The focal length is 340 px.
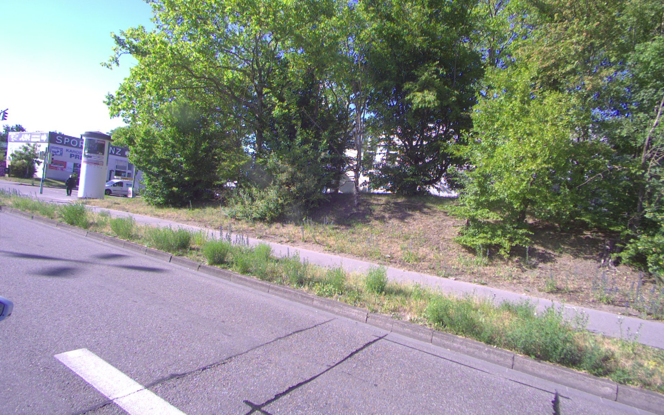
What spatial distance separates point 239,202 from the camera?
1453cm

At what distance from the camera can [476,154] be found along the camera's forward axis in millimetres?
11072

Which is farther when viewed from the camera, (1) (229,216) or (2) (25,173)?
(2) (25,173)

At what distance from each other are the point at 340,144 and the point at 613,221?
12.0 meters

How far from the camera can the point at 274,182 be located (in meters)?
14.4

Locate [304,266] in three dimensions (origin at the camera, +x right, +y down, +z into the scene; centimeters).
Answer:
(-60, 99, 711)

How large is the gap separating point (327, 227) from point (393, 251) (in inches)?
123

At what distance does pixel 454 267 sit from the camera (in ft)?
30.1

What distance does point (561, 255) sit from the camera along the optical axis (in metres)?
9.46

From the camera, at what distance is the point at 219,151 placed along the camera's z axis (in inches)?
674

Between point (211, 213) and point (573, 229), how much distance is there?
14.0 metres

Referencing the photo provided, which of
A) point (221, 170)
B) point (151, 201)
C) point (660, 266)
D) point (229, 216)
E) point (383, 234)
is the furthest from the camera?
point (151, 201)

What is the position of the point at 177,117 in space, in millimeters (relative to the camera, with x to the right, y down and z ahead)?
(-8154, -5025, 17839)

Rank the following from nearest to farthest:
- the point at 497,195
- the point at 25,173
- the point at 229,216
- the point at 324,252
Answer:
the point at 497,195
the point at 324,252
the point at 229,216
the point at 25,173

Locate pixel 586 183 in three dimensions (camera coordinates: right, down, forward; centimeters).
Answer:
(674, -85, 909)

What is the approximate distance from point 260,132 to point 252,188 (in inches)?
185

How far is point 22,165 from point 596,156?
188 ft

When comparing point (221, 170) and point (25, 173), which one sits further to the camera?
point (25, 173)

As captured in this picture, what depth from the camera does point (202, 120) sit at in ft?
62.8

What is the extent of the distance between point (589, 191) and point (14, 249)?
13817mm

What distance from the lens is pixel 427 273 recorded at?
355 inches

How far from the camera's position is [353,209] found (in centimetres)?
1415

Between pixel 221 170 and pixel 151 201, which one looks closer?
pixel 221 170
